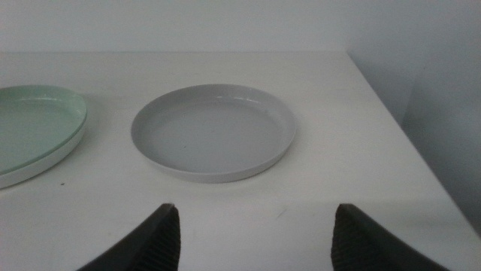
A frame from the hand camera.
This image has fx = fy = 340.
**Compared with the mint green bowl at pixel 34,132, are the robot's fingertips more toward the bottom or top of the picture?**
The robot's fingertips are nearer the bottom of the picture than the mint green bowl at pixel 34,132.

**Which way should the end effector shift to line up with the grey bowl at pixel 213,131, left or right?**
Left, no doubt.

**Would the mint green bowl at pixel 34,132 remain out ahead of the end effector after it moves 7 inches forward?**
Yes

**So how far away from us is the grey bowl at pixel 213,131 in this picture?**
It's 16.1 inches away.

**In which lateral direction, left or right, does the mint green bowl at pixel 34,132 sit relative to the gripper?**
Should be left.

